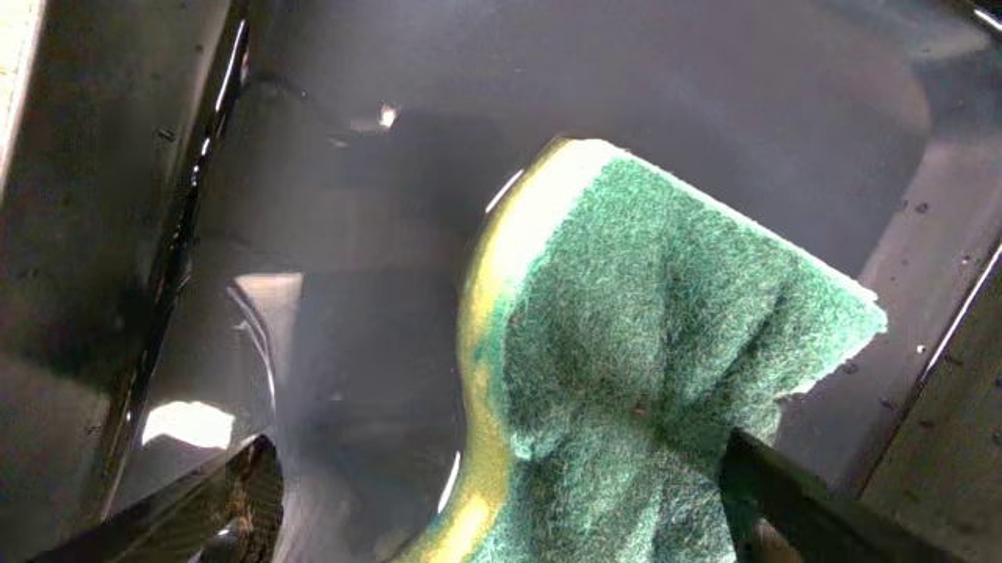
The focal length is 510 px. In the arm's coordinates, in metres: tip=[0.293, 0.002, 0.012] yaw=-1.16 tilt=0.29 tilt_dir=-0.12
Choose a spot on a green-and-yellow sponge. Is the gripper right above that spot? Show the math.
Green-and-yellow sponge: pixel (658, 344)
Spot straight below the gripper: (496, 462)
Offset right in the image ~ 0.025 m
Offset up in the image ~ 0.025 m
Image right, in the arm's axes = (cos(yaw), sin(yaw)) = (cos(-1.16), sin(-1.16)) = (0.399, -0.917)
Image up, in the arm's axes = (-sin(yaw), cos(yaw)) = (0.917, 0.399)
Move = offset right * image right + offset up * image up = 0.025 * (0.399, -0.917) + 0.025 * (0.917, 0.399) = (0.033, -0.013) m
New position = tip + move = (0.293, 0.002) + (0.033, -0.013) = (0.326, -0.011) m
Length of the move = sqrt(0.033**2 + (-0.013)**2) = 0.035 m
Lined up (within 0.02 m)? 0.035 >= 0.02, so no
